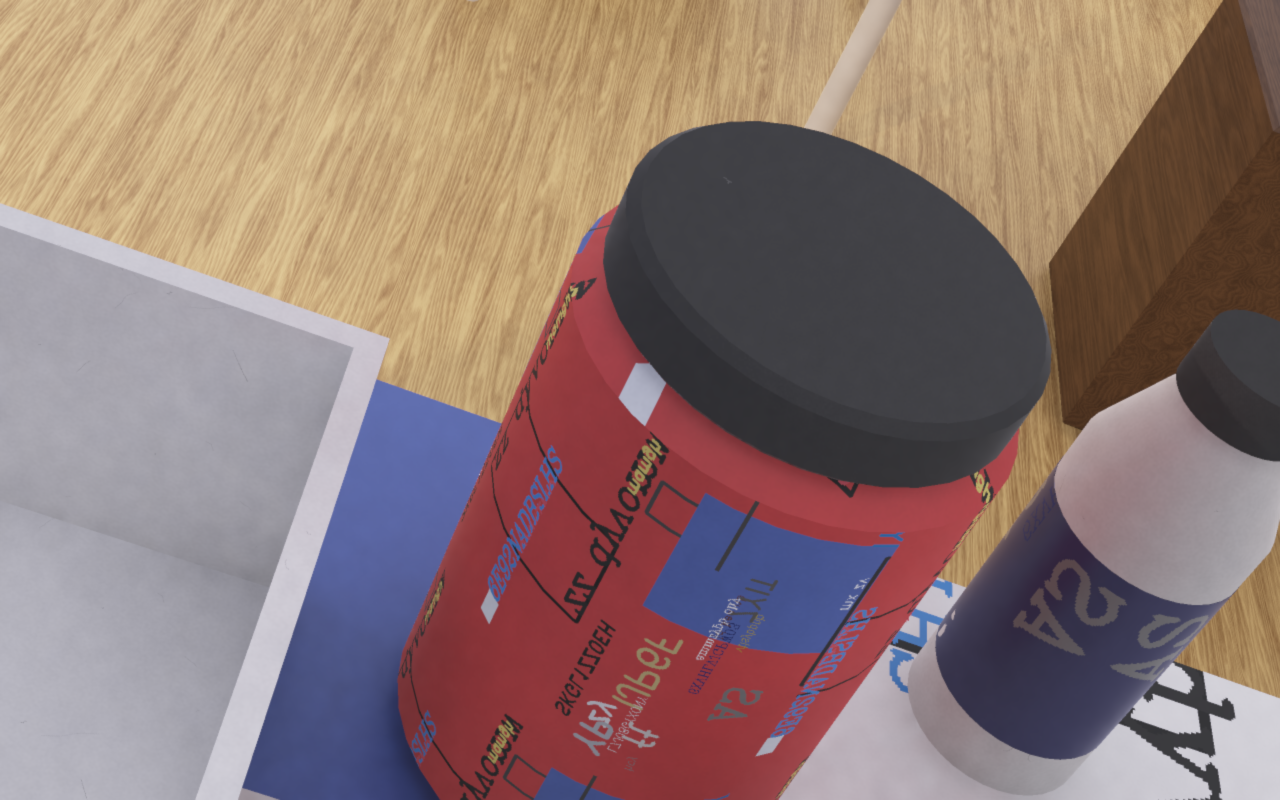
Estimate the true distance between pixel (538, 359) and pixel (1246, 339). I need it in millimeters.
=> Approx. 147mm.
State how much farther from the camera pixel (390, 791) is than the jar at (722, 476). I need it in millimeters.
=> Approx. 79mm.
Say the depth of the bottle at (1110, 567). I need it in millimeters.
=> Approx. 382mm.
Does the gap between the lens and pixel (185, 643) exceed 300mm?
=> Yes.
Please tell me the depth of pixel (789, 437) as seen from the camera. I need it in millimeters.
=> Approx. 285mm.
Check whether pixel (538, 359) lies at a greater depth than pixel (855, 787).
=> No.
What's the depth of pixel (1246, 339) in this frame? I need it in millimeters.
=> Approx. 369mm.
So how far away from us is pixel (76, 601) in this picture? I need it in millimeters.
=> Approx. 371mm.
